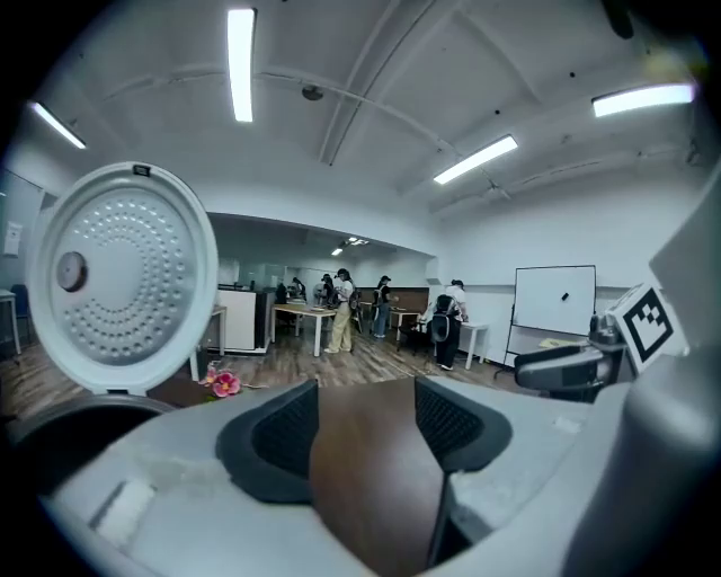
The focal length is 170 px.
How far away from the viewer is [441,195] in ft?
10.137

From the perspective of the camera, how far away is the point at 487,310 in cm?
274.7

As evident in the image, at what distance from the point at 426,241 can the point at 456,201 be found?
3.469ft

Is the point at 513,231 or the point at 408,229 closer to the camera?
the point at 513,231

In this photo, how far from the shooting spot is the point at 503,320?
245.4 centimetres

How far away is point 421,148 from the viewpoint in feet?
6.743

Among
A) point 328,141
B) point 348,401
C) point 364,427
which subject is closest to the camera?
point 364,427

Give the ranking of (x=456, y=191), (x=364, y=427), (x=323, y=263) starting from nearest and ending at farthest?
(x=364, y=427) → (x=456, y=191) → (x=323, y=263)

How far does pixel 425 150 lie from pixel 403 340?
12.750 ft

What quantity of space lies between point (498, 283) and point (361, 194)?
2938mm

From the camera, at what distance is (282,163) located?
2.242 meters

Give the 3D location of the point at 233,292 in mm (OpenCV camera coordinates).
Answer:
(-1912, -24, 2080)

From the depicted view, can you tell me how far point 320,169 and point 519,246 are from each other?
3613 millimetres

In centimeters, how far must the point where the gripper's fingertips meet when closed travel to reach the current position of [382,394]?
53.4

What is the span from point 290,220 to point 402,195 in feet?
7.413

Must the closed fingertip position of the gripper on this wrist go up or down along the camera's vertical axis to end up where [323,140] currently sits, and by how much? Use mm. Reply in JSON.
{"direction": "up", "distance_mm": 2379}

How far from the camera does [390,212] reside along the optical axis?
10.329 feet

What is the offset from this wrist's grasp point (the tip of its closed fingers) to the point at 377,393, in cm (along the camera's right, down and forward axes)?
(3.1, 30.1, 44.2)

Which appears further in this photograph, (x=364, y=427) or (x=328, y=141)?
(x=328, y=141)

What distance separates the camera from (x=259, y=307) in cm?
229.7

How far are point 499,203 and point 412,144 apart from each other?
188.8 cm

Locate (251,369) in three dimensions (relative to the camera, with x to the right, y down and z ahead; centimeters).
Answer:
(-146.0, 95.3, 181.5)

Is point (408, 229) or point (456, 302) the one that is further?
point (408, 229)

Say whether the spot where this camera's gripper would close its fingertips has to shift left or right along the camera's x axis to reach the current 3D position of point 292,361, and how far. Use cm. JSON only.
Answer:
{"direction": "left", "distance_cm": 110.3}

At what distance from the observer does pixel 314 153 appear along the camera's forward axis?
2.424 metres

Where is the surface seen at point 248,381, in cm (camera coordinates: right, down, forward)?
(-130.6, 96.5, 153.1)

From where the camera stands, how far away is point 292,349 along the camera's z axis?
2.724m
